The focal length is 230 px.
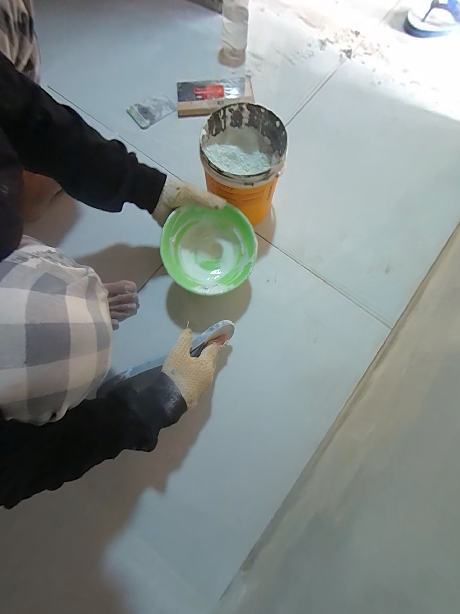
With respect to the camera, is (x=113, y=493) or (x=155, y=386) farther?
(x=113, y=493)

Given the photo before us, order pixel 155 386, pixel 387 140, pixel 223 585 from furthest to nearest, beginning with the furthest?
pixel 387 140
pixel 223 585
pixel 155 386

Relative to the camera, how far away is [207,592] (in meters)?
0.39

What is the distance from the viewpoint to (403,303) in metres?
0.50

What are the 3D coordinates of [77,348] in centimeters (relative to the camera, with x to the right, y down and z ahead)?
(-11.5, 3.1, 17.4)

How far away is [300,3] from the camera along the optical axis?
28.69 inches

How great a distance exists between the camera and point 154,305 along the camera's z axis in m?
0.50

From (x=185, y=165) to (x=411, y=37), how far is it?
0.79 metres

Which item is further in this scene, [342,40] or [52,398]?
[342,40]

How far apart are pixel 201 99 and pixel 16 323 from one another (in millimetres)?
728

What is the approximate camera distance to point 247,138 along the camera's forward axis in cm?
46.1

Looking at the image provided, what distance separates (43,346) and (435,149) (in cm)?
89.6

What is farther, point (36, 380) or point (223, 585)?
point (223, 585)

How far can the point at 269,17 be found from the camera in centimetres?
69.2

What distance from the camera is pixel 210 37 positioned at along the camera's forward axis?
2.307 feet

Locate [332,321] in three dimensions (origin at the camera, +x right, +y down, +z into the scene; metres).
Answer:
(0.222, 0.032, 0.498)

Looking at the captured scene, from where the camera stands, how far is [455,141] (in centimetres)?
59.0

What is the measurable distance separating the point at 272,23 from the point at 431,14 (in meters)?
0.44

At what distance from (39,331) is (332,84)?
3.031 feet

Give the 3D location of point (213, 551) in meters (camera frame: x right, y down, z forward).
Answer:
(-0.029, 0.440, 0.415)

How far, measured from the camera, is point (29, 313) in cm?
15.4

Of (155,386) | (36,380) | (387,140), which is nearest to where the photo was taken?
(36,380)

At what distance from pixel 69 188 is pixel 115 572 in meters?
0.65
